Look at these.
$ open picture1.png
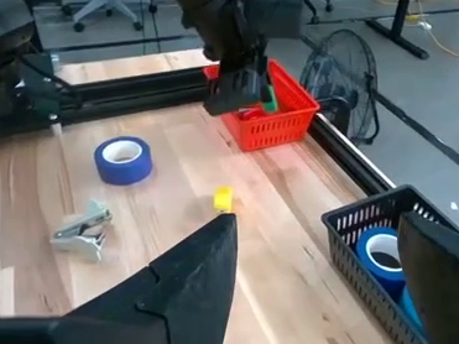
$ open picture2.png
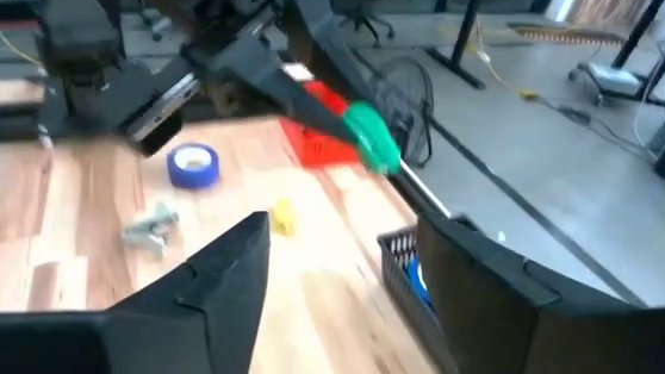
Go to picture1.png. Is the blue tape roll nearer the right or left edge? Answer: left
